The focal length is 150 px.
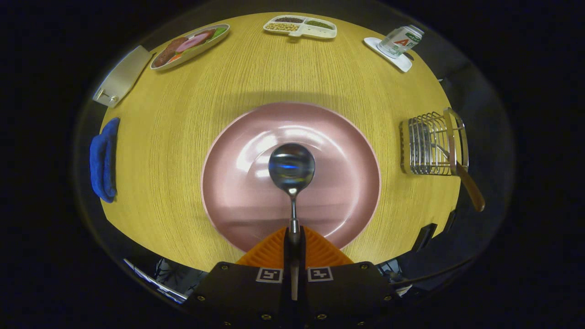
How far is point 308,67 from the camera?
0.18 meters

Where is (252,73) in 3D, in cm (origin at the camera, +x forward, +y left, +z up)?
(16.7, 6.4, 16.1)

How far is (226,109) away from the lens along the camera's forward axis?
165 millimetres

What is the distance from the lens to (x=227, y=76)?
6.40 inches

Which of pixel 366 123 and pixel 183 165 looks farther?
pixel 366 123

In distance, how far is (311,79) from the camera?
0.18m

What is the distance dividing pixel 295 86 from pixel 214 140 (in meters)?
0.14

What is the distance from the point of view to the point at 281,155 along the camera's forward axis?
0.458 ft

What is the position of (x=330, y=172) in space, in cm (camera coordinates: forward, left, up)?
(17.6, -4.1, -0.3)

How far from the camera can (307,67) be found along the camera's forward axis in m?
0.18

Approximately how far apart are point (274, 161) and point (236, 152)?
5.1 cm

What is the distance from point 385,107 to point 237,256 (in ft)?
1.16

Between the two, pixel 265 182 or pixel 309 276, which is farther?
pixel 265 182

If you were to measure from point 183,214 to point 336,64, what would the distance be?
0.36 metres

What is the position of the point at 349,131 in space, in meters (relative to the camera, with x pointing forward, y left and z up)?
(0.161, -0.062, 0.052)

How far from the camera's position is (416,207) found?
21.1 centimetres

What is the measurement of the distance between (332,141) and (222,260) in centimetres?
25.2

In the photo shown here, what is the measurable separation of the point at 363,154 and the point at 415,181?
14.9 centimetres

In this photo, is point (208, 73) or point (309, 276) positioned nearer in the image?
point (309, 276)

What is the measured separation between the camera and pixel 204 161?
5.27 inches

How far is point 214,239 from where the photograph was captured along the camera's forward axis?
6.56 inches
